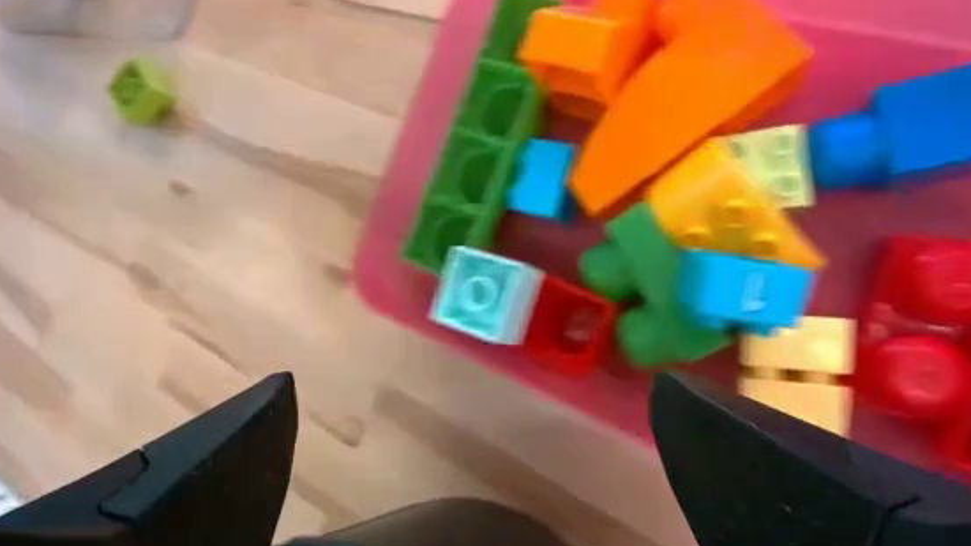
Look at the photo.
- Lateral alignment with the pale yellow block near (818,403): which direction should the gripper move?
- Right.
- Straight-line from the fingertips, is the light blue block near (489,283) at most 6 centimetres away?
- No.
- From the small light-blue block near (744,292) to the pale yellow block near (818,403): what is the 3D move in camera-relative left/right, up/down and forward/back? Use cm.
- Right: 3.6 centimetres, down: 3.8 centimetres and forward: 1.7 centimetres.
